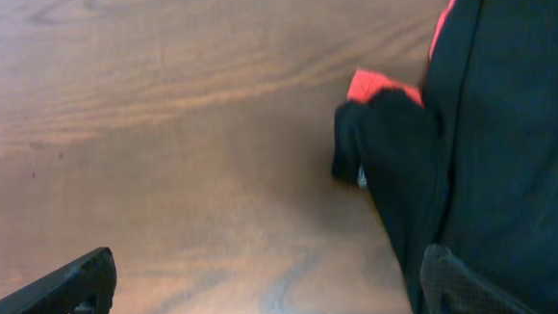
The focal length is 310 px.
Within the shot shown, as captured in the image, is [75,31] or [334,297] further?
[75,31]

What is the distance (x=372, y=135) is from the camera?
0.882 feet

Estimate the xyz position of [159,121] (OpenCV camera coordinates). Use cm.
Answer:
(-13.9, -4.1, 35.6)

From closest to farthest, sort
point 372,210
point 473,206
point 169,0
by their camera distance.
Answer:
point 473,206, point 372,210, point 169,0

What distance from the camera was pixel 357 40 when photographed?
35.6 cm

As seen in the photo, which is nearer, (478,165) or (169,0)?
(478,165)

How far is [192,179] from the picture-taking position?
32.1 cm

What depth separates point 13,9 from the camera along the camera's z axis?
1.607 ft

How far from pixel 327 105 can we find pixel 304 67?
0.185 feet

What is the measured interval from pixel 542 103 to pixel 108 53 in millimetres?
491

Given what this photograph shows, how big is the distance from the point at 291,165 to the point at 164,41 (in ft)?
0.805

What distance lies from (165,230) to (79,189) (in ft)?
0.399

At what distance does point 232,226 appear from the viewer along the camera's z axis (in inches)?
11.63

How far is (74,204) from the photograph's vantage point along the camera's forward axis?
33.1 cm

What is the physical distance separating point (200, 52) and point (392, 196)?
0.922ft

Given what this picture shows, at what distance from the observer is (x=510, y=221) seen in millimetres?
246

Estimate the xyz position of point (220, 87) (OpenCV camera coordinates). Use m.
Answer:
(-0.068, -0.081, 0.361)

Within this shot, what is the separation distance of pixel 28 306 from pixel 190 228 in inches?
9.67

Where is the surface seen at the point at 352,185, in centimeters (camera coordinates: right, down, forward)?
(6.8, 2.6, 29.4)

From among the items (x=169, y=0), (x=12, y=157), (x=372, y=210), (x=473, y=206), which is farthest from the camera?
(x=169, y=0)

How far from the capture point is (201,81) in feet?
1.211

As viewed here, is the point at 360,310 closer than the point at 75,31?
Yes

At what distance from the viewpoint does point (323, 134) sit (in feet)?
1.044
